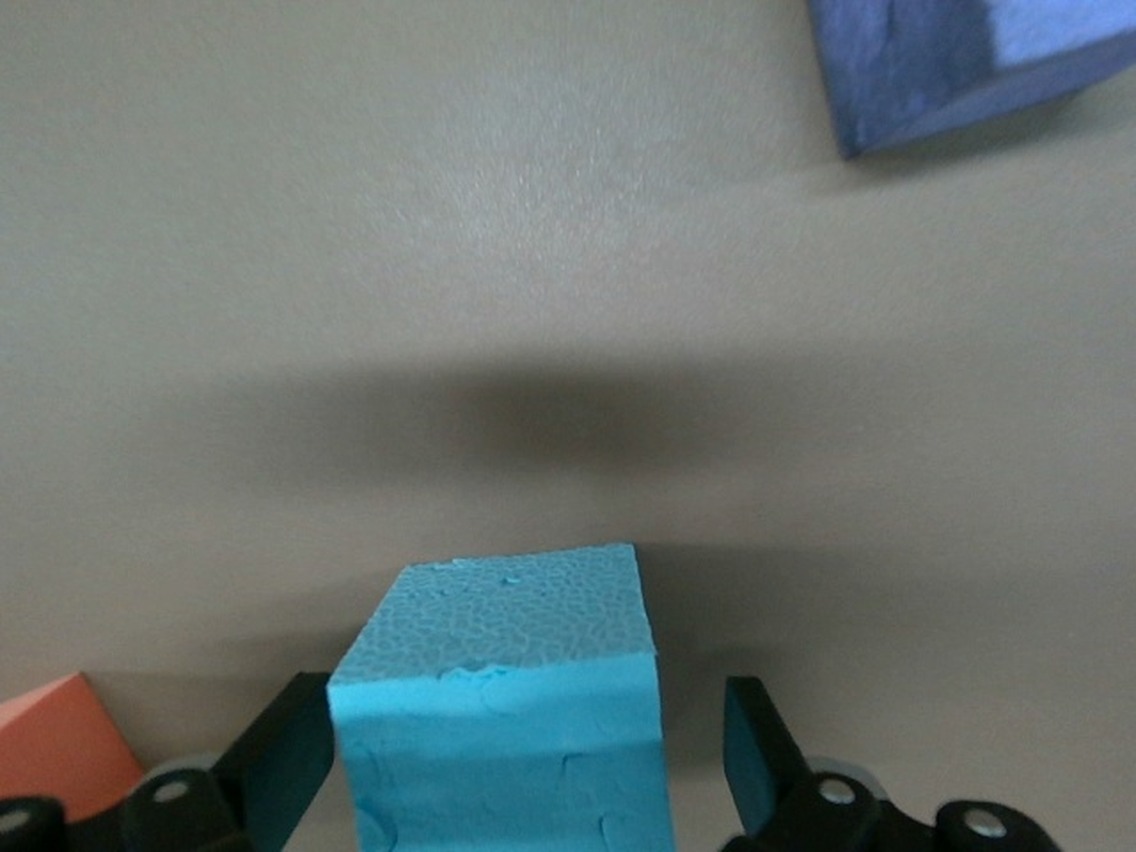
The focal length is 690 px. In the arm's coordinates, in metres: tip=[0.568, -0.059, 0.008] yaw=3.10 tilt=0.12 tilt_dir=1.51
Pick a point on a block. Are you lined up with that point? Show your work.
Block: at (494, 693)
Spot straight below the gripper: (530, 693)
Offset right in the picture ≈ -0.003 m
Offset up in the picture ≈ 0.027 m
Picture right, in the arm's axes = (cos(yaw), sin(yaw)) = (cos(3.10), sin(3.10)) = (-0.999, 0.042)
Picture up, in the arm's axes = (-sin(yaw), cos(yaw)) = (-0.042, -0.999)
Move = offset right · picture right + offset up · picture up = -0.003 · (-0.999, 0.042) + 0.027 · (-0.042, -0.999) = (0.002, -0.027) m
Target = tip + move = (0.568, -0.059) + (0.002, -0.027) = (0.570, -0.086) m
Distance to move = √(0.002² + (-0.027)²) = 0.027 m
Lined up (within 0.02 m)? 0.027 ≥ 0.02, so no
